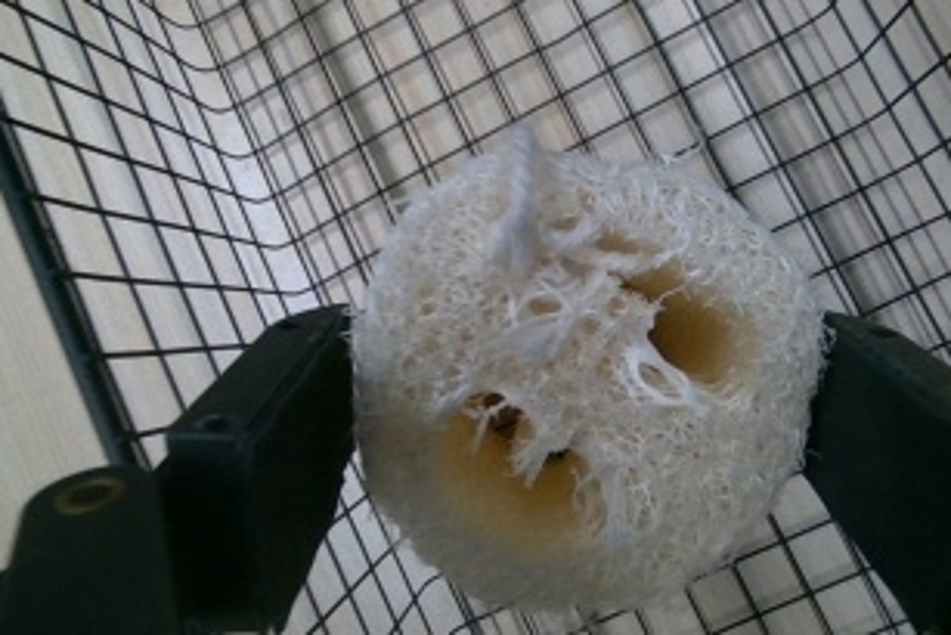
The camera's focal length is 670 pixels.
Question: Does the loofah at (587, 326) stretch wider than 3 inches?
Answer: No

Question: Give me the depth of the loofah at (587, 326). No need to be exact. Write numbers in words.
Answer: Three inches

